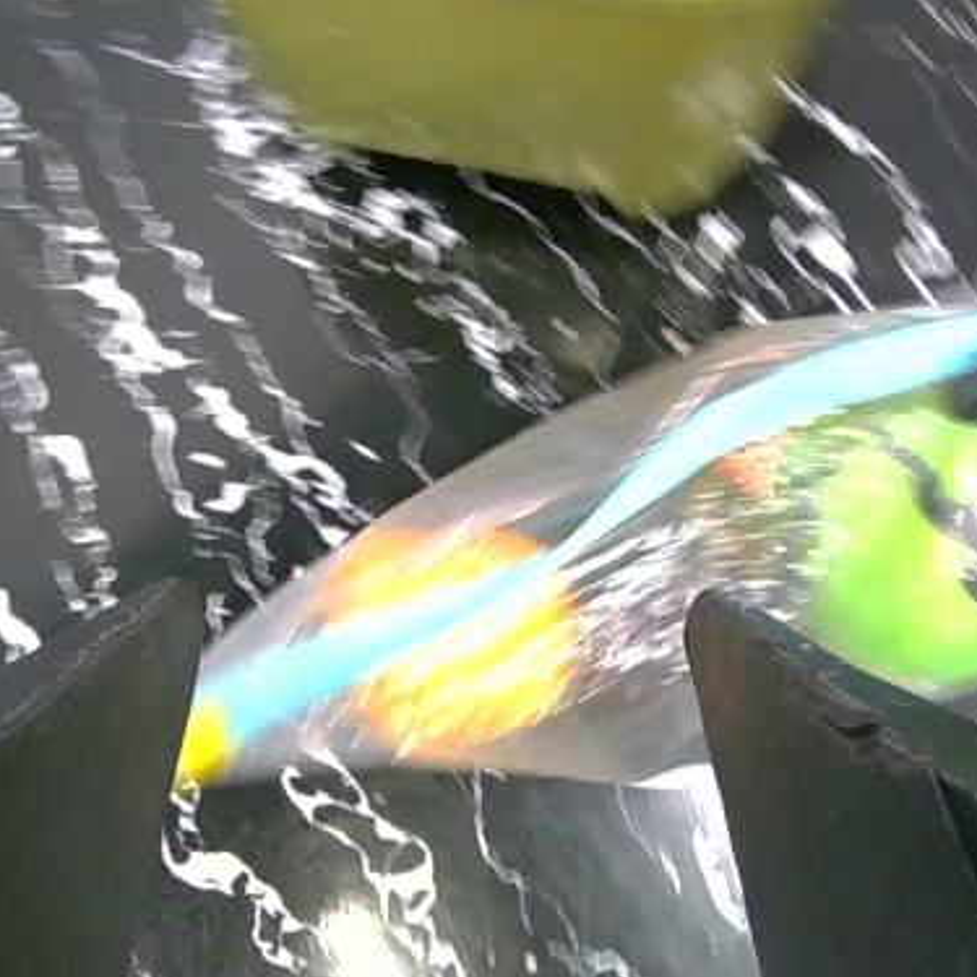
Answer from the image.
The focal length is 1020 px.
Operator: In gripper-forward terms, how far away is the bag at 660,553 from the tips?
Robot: 2.1 in
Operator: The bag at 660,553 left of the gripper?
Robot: Nope
